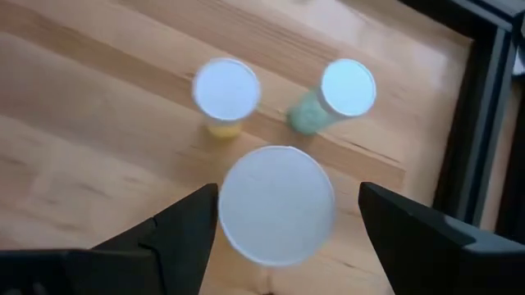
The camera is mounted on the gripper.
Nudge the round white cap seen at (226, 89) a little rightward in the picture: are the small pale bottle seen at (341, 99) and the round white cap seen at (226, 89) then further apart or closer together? closer together
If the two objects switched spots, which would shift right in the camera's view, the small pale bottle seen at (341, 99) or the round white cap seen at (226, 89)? the round white cap
